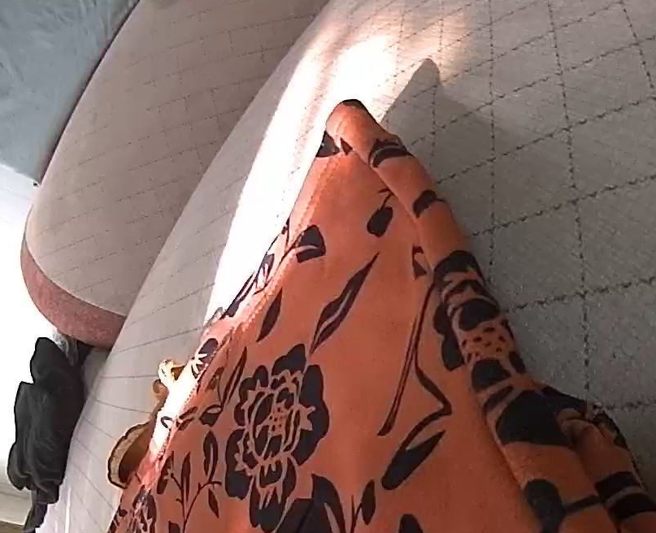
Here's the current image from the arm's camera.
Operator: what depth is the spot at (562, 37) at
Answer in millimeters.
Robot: Approx. 187 mm
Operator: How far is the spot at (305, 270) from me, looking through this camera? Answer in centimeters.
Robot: Approx. 21.9 cm
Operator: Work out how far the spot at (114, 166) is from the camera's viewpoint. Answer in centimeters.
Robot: Approx. 61.4 cm
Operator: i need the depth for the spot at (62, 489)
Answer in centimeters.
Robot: Approx. 66.9 cm
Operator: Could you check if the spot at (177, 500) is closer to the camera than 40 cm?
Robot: Yes
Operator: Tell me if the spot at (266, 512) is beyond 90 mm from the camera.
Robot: Yes
